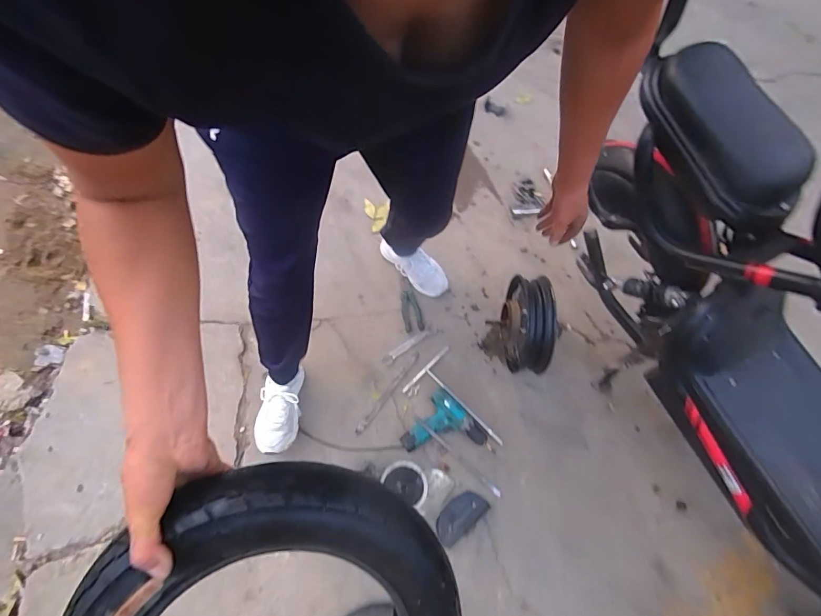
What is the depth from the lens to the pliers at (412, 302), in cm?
124.8
